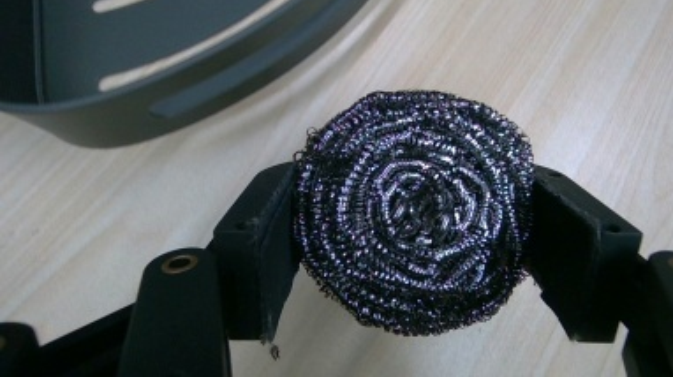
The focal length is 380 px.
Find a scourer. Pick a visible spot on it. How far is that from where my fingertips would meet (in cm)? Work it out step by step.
Where the fingertips would meet: at (406, 191), depth: about 11.4 cm
Scourer: at (416, 166), depth: about 8.5 cm
Ahead = object depth - fingertip depth = 8.5 - 11.4 = -2.9 cm
Right of the fingertips: about 0.0 cm
Down from the fingertips: about -0.7 cm
Distance = sqrt(ahead^2 + right^2 + down^2) = sqrt((-2.9)^2 + 0.0^2 + (-0.7)^2) = 3.0 cm
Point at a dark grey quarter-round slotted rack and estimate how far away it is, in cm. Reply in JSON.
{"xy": [71, 46], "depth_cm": 17.0}
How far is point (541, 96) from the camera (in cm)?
18.4
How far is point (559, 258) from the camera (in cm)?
8.0
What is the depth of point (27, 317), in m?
0.144
